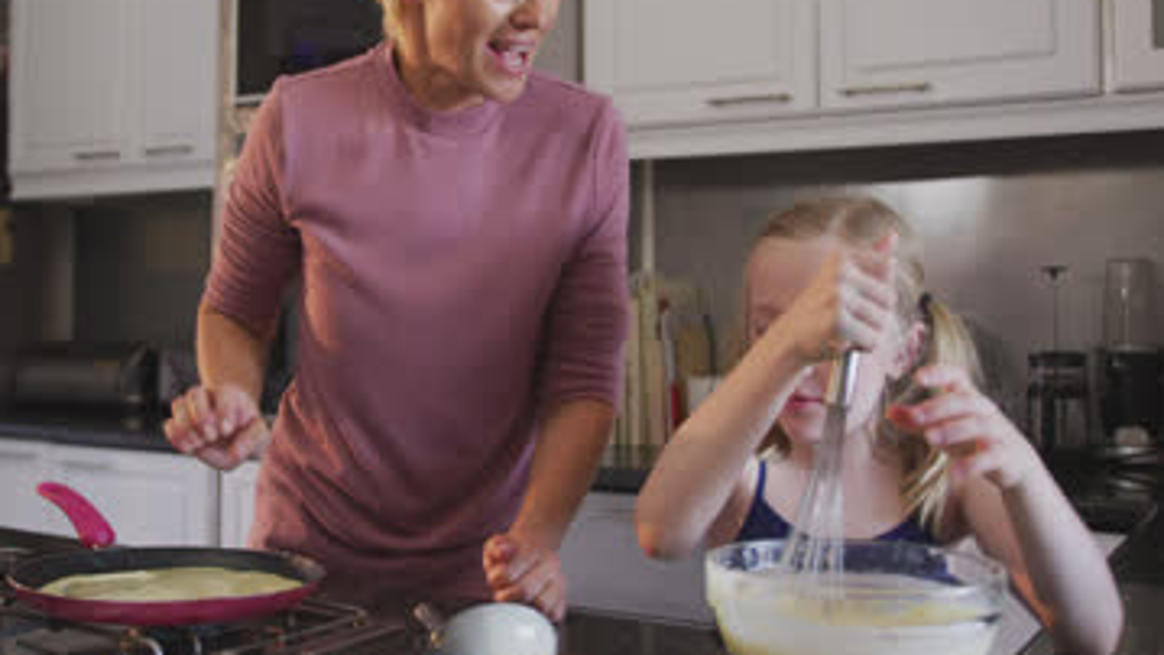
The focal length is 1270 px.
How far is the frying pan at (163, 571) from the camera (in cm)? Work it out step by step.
Endpoints: (36, 489), (319, 578)
Real size ≈ 21.8 cm
Size in the image = sqrt((319 - 36)^2 + (578 - 489)^2) = 297 px
Depth = focal length * real size / size in the image = 1270 * 21.8 / 297 = 93.2 cm
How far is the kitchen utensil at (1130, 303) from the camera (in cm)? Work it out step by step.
Endpoints: (1130, 257), (1130, 350)
Real size ≈ 16.6 cm
Size in the image = 350 - 257 = 93 px
Depth = focal length * real size / size in the image = 1270 * 16.6 / 93 = 226.7 cm
